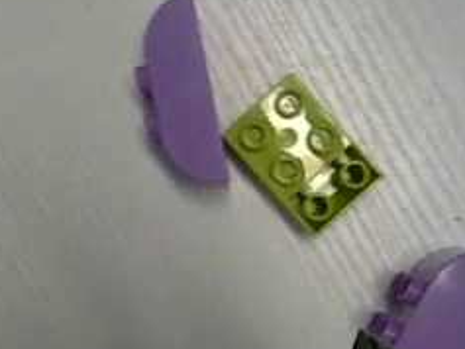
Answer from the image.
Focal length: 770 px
To move the view from the purple half-round over to the lime brick at (307, 155), should the frame pan left or right?
A. left B. right

B

Pushing the purple half-round away from the lime brick at (307, 155): right or left, camera view?
A. right B. left

B

Zoomed in at the top of this image and scrolling down, which of the lime brick at (307, 155) or the purple half-round comes into view first?
A. the purple half-round B. the lime brick

A

